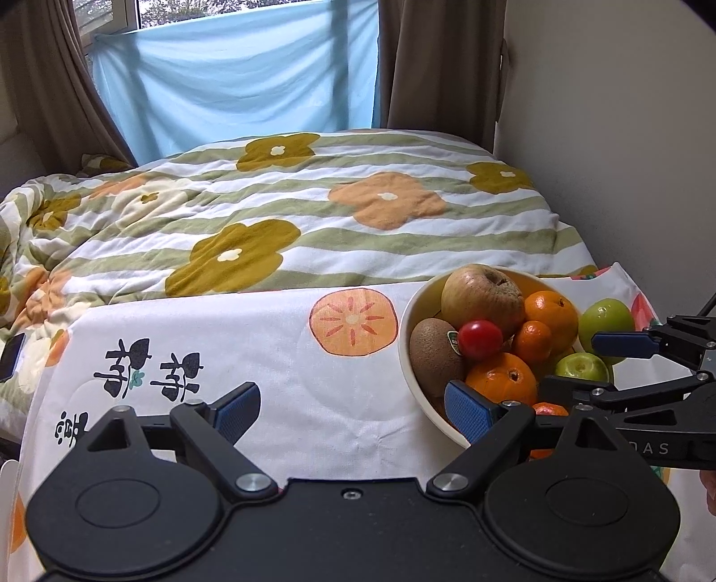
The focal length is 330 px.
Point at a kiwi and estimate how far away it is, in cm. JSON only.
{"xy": [436, 362], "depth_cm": 23.2}
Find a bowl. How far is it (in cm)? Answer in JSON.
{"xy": [424, 305], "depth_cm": 28.5}
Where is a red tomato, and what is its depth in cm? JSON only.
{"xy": [481, 340], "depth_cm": 22.2}
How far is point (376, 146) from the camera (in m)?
1.000
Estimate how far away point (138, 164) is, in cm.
128.0
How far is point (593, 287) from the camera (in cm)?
34.1
